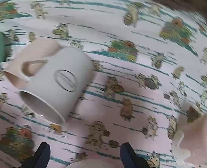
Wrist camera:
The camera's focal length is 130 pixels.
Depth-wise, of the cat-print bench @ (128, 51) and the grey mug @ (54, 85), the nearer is the grey mug.
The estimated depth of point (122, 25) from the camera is 25.3 cm.
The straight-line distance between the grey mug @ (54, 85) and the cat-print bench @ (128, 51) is 21.0 cm.
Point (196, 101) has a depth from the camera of 30.7 cm.
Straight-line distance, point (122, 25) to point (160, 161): 26.7 cm.
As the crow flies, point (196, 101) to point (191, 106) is 5.0 cm.
